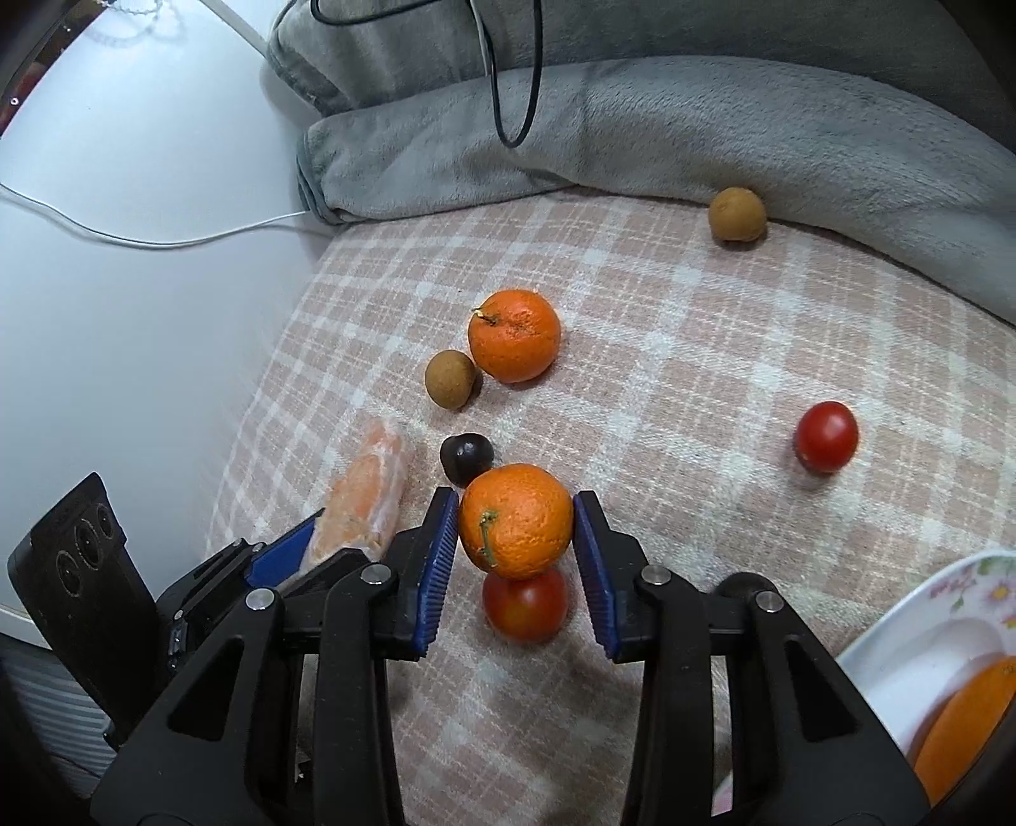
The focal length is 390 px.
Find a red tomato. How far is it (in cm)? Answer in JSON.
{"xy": [524, 609], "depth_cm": 11.8}
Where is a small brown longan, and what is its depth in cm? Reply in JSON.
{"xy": [735, 210], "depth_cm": 13.7}
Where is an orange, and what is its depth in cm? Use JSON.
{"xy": [513, 511], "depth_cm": 11.0}
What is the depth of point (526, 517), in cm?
11.0
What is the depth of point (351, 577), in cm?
7.5
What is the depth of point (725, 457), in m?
0.130
